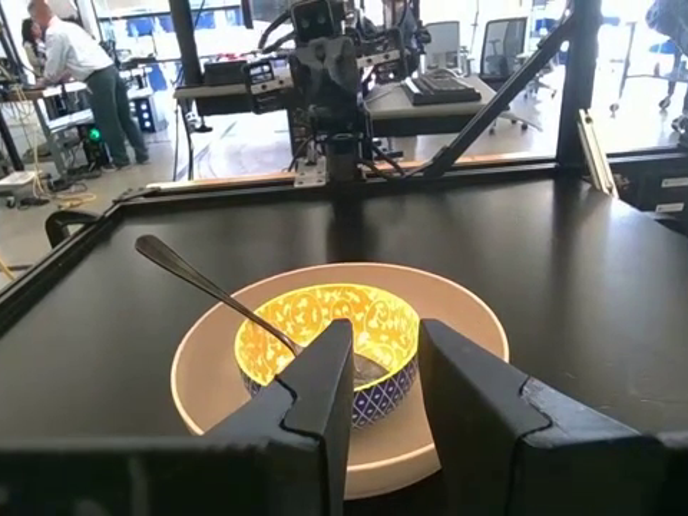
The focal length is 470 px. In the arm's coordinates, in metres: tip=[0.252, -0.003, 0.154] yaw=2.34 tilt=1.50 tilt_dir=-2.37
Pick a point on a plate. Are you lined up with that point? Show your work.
Plate: pixel (392, 446)
Where the gripper would land if lowered straight down: below the picture
Error right in the picture: about 0.004 m
Error up in the picture: about 0.115 m
Picture right, in the arm's axes = (cos(yaw), sin(yaw)) = (cos(2.34), sin(2.34)) = (-0.696, 0.718)
Picture up, in the arm's axes = (-sin(yaw), cos(yaw)) = (-0.718, -0.696)
Move = error right * picture right + error up * picture up = 0.004 * (-0.696, 0.718) + 0.115 * (-0.718, -0.696) = (-0.085, -0.077) m
Goal = tip + move = (0.252, -0.003) + (-0.085, -0.077) = (0.167, -0.080) m
Distance to move = sqrt((-0.085)^2 + (-0.077)^2) = 0.115 m
Lined up (within 0.02 m)? 0.115 >= 0.02, so no
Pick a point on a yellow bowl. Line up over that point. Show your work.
Yellow bowl: pixel (306, 308)
Where the gripper would land if lowered straight down: below the picture
Error right in the picture: about -0.048 m
Error up in the picture: about 0.205 m
Picture right, in the arm's axes = (cos(yaw), sin(yaw)) = (cos(2.34), sin(2.34)) = (-0.696, 0.718)
Picture up, in the arm's axes = (-sin(yaw), cos(yaw)) = (-0.718, -0.696)
Move = error right * picture right + error up * picture up = -0.048 * (-0.696, 0.718) + 0.205 * (-0.718, -0.696) = (-0.114, -0.177) m
Goal = tip + move = (0.252, -0.003) + (-0.114, -0.177) = (0.138, -0.180) m
Distance to move = sqrt((-0.114)^2 + (-0.177)^2) = 0.211 m
Already lined up (within 0.02 m)? 0.211 >= 0.02, so no
